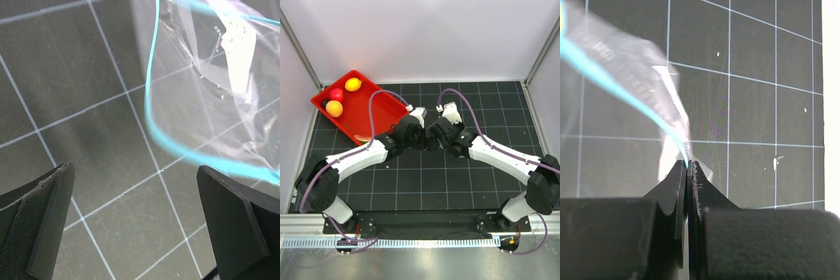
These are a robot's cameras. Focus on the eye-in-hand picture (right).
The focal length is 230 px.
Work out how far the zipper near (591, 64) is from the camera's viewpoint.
26.6 cm

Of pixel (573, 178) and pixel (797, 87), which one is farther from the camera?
pixel (797, 87)

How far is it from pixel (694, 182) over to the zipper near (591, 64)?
23.2 cm

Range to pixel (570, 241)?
3.0 cm

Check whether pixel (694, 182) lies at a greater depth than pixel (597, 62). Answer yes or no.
no

